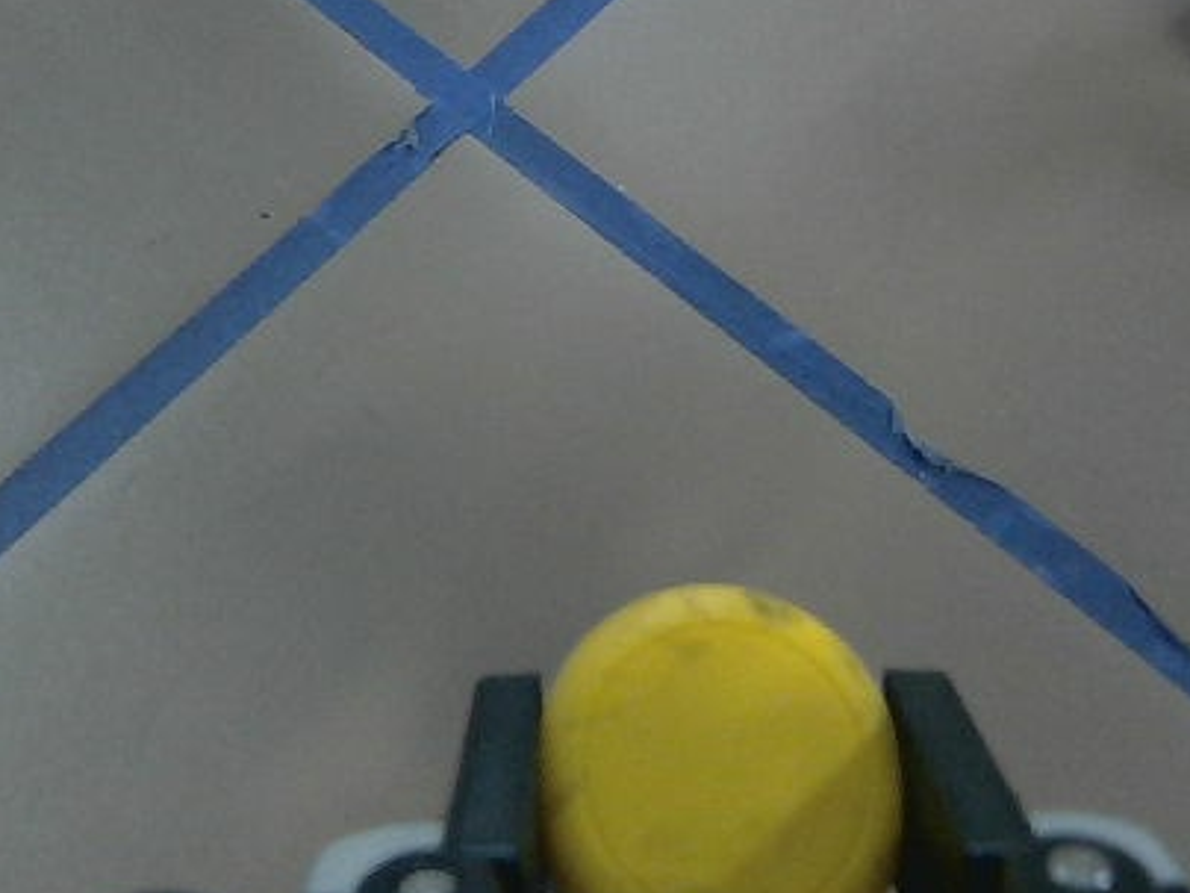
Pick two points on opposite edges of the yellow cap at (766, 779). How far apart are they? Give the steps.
True size ≈ 3.4 cm
Edges: (546, 779), (896, 779)
Size in the image = 896 - 546 = 350 px
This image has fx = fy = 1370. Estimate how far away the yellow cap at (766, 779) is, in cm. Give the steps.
Depth = focal length · true size / size in the image = 1370 · 3.4 / 350 = 13.3 cm
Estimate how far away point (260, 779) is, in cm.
22.2
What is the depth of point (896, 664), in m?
0.23
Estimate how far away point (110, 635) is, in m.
0.23
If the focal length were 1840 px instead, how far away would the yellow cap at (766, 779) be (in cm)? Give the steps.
Depth = focal length · true size / size in the image = 1840 · 3.4 / 350 = 17.9 cm
